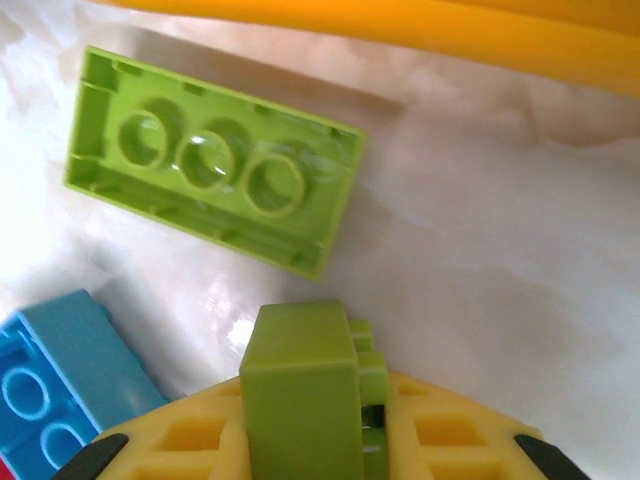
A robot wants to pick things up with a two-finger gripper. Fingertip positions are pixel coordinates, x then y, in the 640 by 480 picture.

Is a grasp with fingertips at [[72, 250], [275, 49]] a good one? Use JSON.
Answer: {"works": false, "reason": "blocked"}

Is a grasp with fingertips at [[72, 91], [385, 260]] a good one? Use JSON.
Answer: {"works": true}

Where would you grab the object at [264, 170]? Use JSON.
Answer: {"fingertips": [[194, 269], [254, 42]]}

